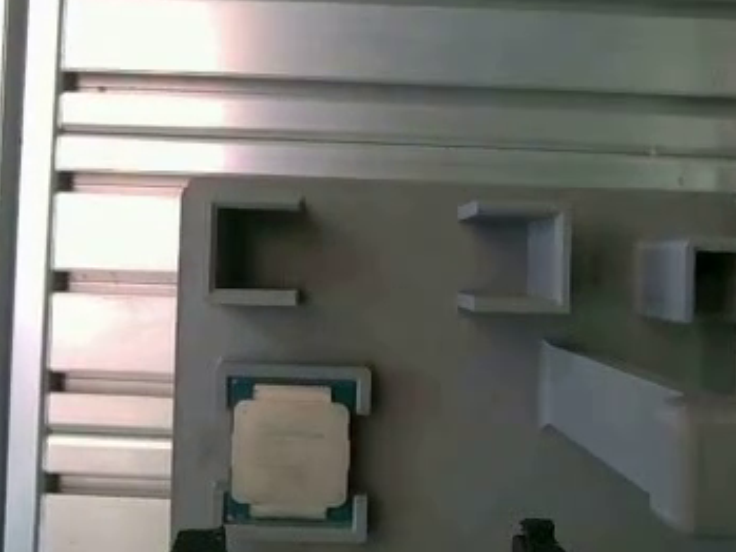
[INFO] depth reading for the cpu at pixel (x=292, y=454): 310 mm
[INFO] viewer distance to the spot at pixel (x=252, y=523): 315 mm
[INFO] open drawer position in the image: not in this picture
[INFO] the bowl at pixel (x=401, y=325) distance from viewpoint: not in view
